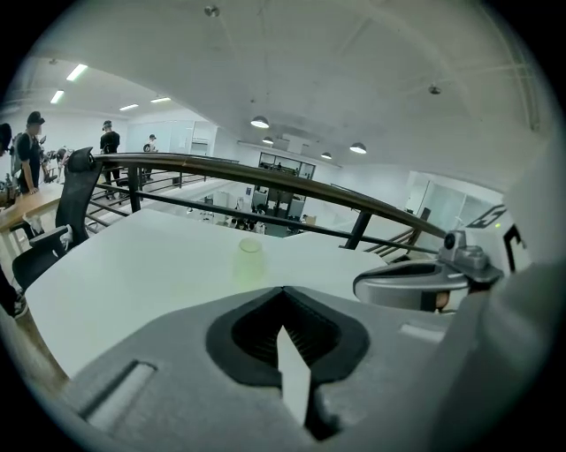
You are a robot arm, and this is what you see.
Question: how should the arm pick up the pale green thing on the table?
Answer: Close gently around its sides and lift it straight up, since it looks light and could tip or deform.

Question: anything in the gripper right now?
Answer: Not the cup; there's just a pale pointed strip at the jaws, can't tell if it's held

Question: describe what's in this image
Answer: A fisheye wrist view of a white table with a translucent pale green cup on it, beside a dark railing, with a few people standing in a bright, white-walled space behind.

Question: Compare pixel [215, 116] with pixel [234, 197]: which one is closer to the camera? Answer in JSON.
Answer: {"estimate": "pixel [215, 116]"}

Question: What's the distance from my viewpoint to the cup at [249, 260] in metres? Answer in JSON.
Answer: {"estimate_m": 0.294}

